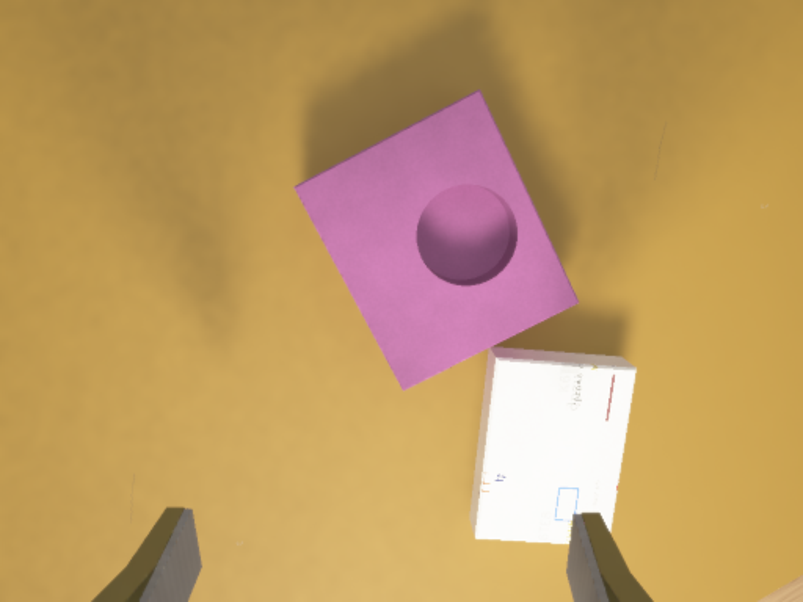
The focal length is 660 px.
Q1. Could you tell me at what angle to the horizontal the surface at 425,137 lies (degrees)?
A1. 0

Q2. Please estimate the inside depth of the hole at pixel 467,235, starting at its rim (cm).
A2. 1.1

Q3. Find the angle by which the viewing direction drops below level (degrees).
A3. 79

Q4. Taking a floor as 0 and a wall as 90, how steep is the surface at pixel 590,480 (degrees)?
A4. 0

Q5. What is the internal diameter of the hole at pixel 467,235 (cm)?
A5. 2.7

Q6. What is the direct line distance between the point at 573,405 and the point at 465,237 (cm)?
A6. 5.9

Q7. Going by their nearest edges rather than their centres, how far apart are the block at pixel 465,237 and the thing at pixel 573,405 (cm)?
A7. 0.6

